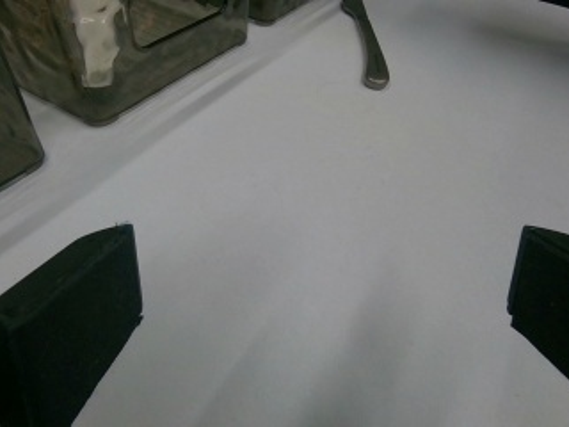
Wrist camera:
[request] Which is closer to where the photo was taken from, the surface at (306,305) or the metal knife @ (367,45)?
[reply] the surface at (306,305)
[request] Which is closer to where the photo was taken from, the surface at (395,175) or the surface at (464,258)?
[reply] the surface at (464,258)
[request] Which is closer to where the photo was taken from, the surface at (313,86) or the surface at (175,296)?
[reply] the surface at (175,296)
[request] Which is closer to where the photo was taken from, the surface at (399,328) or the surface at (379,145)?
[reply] the surface at (399,328)
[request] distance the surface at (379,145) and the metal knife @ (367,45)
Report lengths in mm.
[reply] ~124 millimetres
